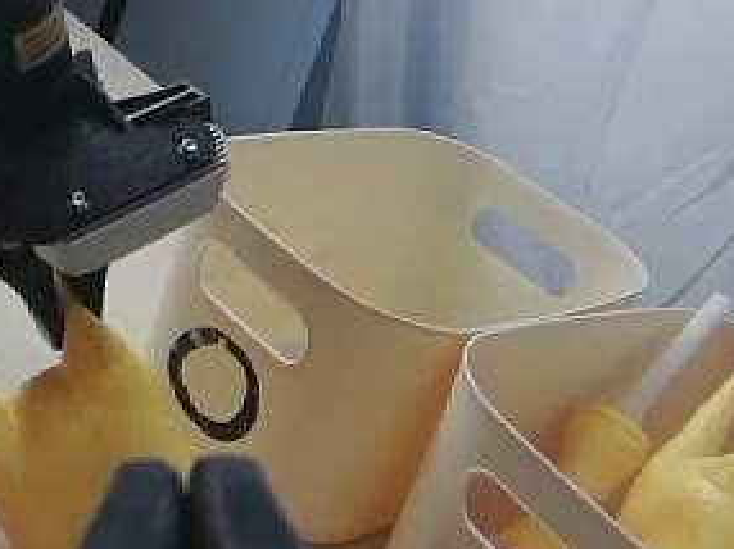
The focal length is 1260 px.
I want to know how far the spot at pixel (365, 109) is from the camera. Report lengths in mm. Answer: 1279
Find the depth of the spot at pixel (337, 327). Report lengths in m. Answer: 0.572
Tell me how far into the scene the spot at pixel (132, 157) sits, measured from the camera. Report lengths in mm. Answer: 425
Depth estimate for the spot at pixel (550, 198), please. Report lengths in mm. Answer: 771
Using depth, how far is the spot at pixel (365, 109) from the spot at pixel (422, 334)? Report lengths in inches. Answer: 29.2
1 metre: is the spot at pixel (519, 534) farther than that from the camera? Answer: No
